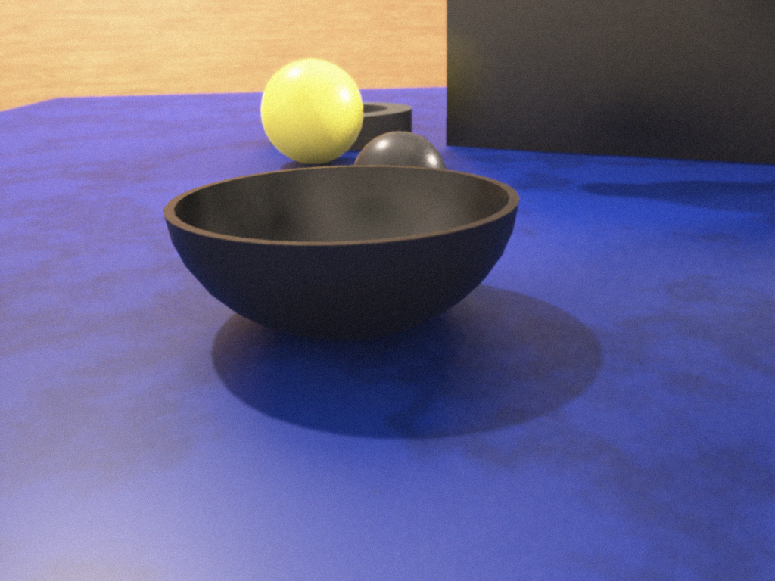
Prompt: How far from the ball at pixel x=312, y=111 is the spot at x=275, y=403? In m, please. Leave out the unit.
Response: 0.308

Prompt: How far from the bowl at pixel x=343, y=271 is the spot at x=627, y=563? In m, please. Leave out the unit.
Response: 0.091

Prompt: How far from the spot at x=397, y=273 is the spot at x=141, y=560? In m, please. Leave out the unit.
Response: 0.088

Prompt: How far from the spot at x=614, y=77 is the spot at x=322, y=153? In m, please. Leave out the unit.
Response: 0.198

